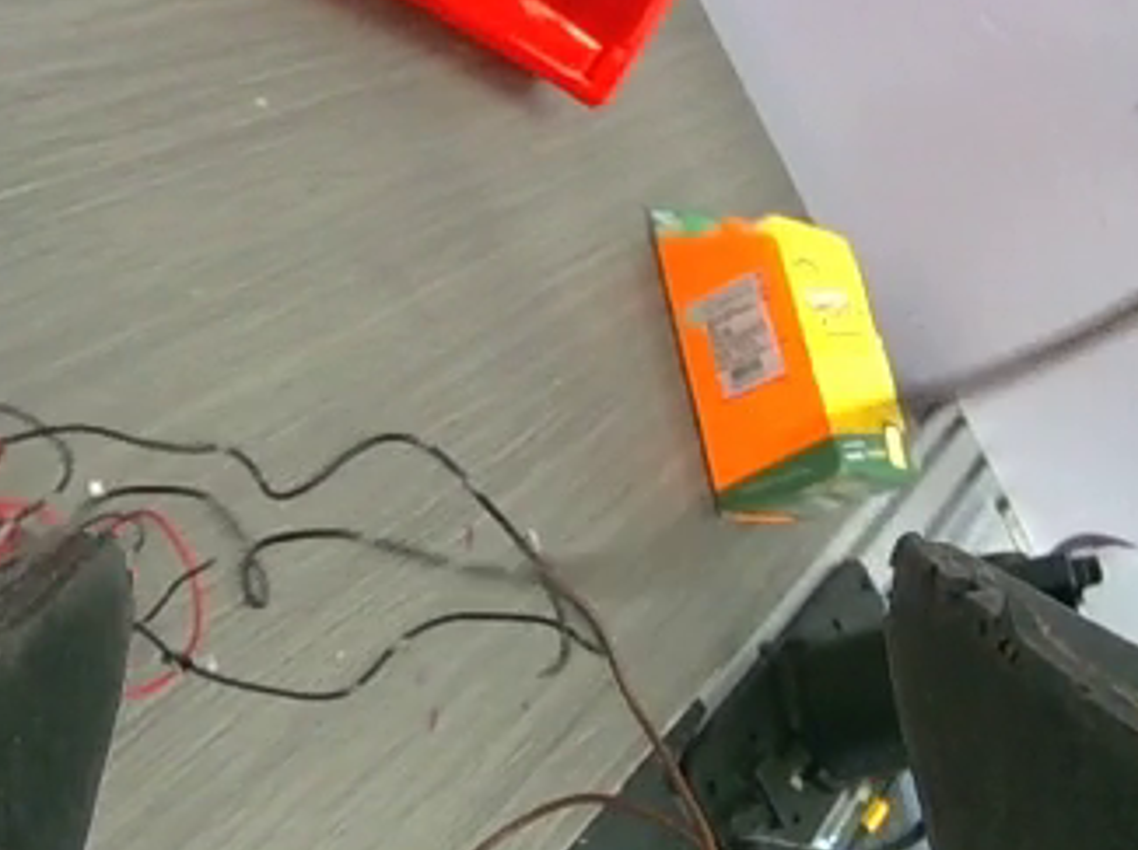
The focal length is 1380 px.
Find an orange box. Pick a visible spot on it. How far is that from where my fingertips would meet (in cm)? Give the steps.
Where the fingertips would meet: pixel (505, 560), depth ≈ 14.9 cm
Orange box: pixel (800, 421), depth ≈ 60.4 cm
Forward = object depth − fingertip depth = 60.4 − 14.9 = 45.5 cm
Right of the fingertips ≈ 11.9 cm
Down from the fingertips ≈ -0.5 cm
Straight-line distance = √(forward² + right² + down²) = √(45.5² + 11.9² + (-0.5)²) = 47.0 cm
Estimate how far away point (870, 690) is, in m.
0.572
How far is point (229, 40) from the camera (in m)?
0.504
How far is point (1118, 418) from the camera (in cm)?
81.2
